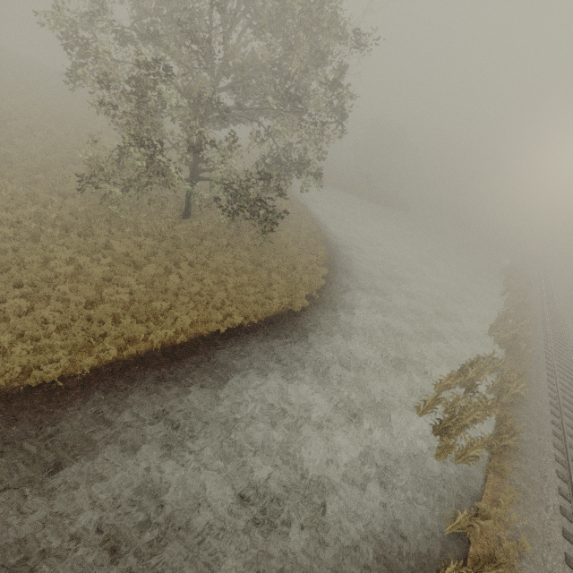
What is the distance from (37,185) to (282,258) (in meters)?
13.8

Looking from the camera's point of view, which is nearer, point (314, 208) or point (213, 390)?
point (213, 390)

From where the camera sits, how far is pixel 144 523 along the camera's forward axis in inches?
266

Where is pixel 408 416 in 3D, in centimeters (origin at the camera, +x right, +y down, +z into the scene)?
(543, 579, 1273)

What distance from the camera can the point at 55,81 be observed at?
108 feet

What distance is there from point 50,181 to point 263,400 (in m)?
16.3

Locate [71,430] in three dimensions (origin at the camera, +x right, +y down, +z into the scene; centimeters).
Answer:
(-571, 381, 760)

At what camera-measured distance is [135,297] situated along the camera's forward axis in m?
11.8

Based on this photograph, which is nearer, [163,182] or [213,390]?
[213,390]

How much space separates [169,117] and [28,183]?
30.8 metres

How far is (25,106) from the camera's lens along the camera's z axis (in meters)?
23.2

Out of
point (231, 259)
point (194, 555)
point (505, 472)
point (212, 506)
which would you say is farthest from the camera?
point (231, 259)

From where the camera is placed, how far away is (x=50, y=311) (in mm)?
9891

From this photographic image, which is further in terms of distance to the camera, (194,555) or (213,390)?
(213,390)

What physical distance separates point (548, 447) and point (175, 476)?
16.3m

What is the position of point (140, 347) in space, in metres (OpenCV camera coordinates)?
(-5.20, 2.18, 10.17)

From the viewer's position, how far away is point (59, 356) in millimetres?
8734

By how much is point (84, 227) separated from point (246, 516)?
558 inches

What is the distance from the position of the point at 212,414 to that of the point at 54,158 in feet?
64.8

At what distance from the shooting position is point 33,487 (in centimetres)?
651

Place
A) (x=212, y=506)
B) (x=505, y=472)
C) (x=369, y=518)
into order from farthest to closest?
(x=505, y=472), (x=369, y=518), (x=212, y=506)

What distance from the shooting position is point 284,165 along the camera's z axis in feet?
58.2
